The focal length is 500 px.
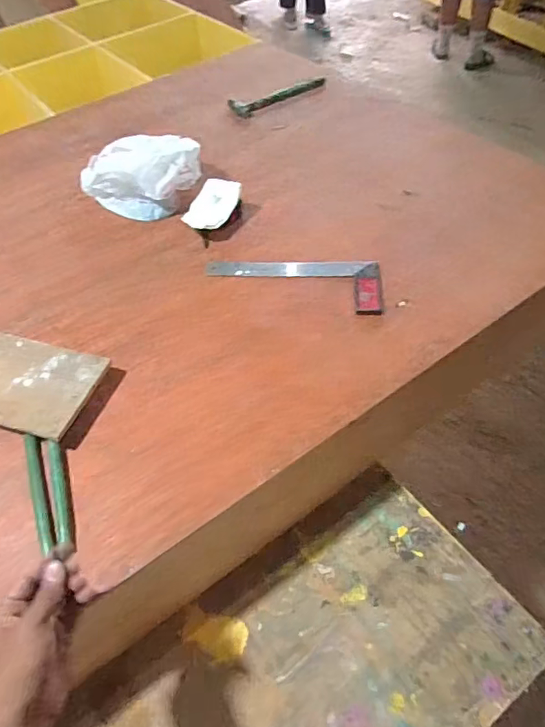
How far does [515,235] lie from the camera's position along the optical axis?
3.089 feet

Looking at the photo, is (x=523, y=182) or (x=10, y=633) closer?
(x=10, y=633)

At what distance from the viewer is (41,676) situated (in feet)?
1.377

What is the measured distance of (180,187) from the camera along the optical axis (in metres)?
1.031

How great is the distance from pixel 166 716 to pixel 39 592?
1.086 feet

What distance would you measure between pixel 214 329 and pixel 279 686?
0.524 metres

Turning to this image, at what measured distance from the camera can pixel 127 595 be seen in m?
0.664

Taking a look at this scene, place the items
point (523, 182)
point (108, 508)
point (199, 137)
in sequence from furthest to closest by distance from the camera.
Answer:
point (199, 137) > point (523, 182) > point (108, 508)

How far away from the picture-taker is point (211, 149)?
121.6 cm

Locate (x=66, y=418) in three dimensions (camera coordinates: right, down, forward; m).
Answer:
(-0.283, 0.075, 0.689)

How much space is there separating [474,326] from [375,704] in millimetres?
546

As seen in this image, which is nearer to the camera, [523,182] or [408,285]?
[408,285]

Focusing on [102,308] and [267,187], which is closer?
[102,308]

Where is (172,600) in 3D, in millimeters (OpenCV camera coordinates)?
(-146, 346, 726)

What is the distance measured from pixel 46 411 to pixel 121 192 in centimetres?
53.7

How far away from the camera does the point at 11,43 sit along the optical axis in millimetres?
1850

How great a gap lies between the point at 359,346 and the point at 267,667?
475 millimetres

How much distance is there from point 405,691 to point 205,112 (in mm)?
1303

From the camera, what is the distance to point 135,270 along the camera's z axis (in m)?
0.941

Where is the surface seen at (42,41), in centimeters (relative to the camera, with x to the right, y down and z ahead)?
(-83.2, -116.2, 183.2)

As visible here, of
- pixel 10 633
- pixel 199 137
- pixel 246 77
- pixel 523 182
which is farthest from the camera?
pixel 246 77

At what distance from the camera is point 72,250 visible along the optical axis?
0.998m

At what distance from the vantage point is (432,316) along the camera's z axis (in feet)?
2.616
